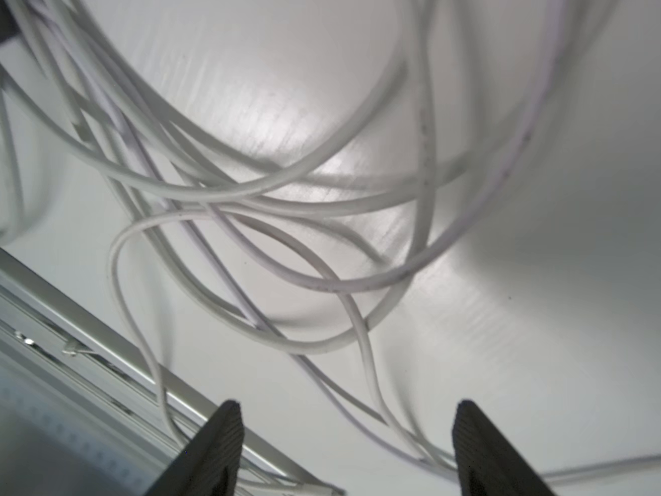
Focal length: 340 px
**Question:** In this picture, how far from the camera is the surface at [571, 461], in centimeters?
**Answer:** approx. 14.7 centimeters

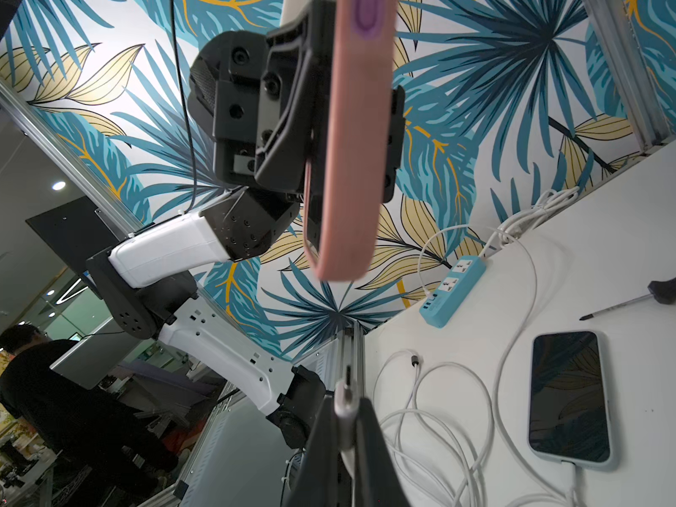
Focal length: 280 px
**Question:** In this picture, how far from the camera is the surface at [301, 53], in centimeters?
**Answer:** approx. 11.5 centimeters

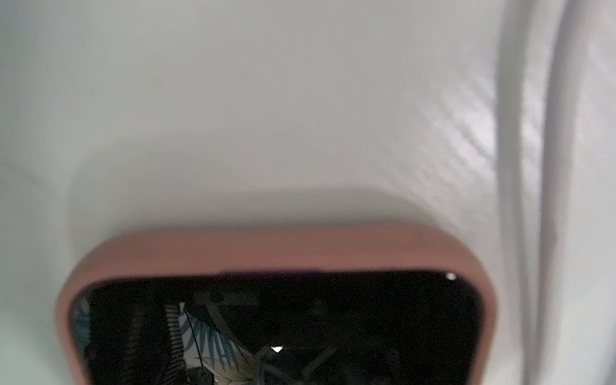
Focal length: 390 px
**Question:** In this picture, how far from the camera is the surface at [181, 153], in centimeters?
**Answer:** approx. 6.6 centimeters

